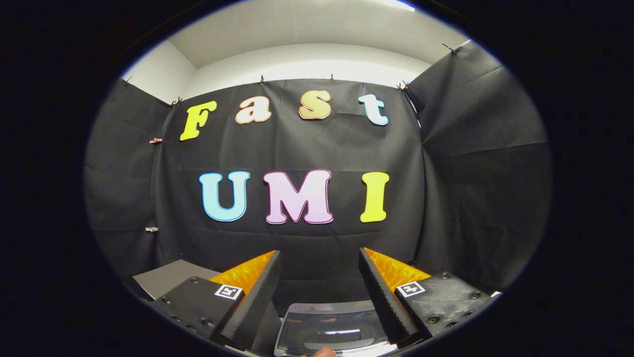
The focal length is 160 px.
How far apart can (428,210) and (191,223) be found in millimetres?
1462

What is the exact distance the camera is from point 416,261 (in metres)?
0.81

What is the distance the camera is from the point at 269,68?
884 millimetres

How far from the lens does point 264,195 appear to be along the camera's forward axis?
32.06 inches

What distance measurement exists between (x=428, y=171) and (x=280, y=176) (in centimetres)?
85.7

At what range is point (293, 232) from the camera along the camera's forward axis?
2.639 feet

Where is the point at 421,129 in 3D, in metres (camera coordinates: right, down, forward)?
(0.659, -0.415, 0.845)

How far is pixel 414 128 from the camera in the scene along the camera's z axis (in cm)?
87.2

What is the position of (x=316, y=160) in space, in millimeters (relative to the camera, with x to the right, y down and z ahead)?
(-21, -150, 840)

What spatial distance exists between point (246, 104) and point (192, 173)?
60.9 centimetres

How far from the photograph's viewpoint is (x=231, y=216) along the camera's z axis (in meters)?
0.79

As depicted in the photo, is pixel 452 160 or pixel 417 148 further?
pixel 417 148

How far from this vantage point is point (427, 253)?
0.75 m

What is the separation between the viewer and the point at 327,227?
811 mm

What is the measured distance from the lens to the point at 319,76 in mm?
888

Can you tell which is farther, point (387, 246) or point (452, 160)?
point (387, 246)

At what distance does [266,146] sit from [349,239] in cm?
72.8

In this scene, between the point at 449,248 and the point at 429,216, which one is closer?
the point at 449,248

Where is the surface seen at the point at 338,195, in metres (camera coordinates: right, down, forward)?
(0.094, 0.060, 0.828)

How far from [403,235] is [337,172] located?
57.2 centimetres

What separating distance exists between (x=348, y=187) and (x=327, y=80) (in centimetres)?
84.0
